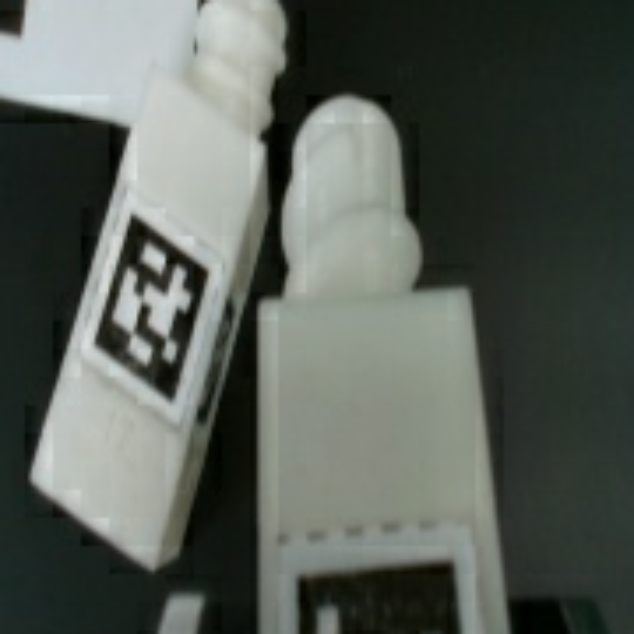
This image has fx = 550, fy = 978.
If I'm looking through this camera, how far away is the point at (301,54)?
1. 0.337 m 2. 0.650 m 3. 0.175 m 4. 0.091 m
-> 3.
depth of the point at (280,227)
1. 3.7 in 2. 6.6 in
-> 2.
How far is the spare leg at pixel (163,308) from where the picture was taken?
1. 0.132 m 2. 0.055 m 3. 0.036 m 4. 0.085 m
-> 1.
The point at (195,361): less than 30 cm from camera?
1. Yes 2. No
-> 1.
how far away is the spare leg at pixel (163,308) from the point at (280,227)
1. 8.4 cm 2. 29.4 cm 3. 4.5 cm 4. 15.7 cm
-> 3.
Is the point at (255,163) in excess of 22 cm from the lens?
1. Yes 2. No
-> 2.
